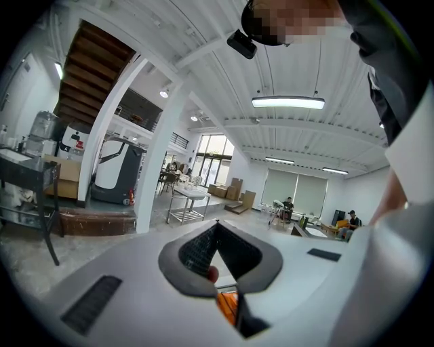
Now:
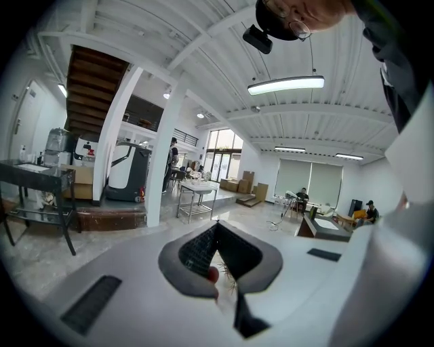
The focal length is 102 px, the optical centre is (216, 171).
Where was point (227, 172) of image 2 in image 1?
[216, 178]
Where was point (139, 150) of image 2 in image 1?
[132, 148]
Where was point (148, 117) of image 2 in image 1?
[140, 113]
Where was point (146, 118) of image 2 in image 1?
[138, 113]
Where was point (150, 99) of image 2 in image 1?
[144, 94]
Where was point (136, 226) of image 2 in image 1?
[125, 231]
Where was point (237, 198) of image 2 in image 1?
[225, 205]
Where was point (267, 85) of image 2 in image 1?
[271, 100]
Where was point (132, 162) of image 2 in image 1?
[123, 161]
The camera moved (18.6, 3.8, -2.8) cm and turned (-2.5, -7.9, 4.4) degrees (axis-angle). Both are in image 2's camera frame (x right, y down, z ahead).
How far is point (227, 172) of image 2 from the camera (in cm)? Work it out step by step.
Match in image 1: (216, 178)
Lens distortion: small
Corrected for the turn = (216, 178) rotated by (2.5, 7.9, -4.4) degrees = (231, 173)
Parallax in x = 231 − 227 = 4 px, too small to triangulate
Estimated depth ≈ 567.3 cm
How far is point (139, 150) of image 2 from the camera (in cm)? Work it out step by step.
Match in image 1: (132, 148)
Lens distortion: too large to triangulate
Estimated depth ≈ 155.8 cm
